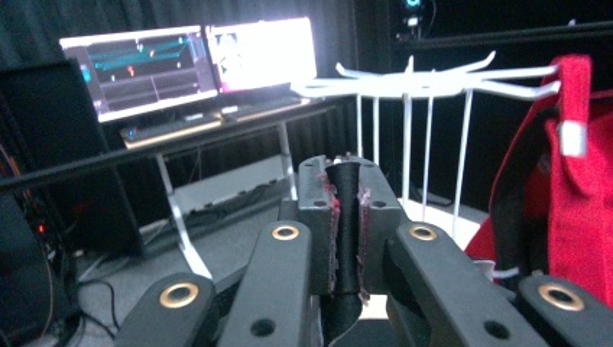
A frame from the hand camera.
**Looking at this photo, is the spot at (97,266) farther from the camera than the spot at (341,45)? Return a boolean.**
false

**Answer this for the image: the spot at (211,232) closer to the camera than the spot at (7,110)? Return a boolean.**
false

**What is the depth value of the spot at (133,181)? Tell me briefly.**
I'd say 6.6 ft.

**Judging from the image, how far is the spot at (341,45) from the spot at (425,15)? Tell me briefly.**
About 4.0 ft.

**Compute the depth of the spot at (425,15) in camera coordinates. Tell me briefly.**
Depth: 4.9 ft.

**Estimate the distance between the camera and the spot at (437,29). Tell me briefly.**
Looks like 5.0 ft.

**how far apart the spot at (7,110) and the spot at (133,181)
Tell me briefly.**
Just about 2.3 ft.

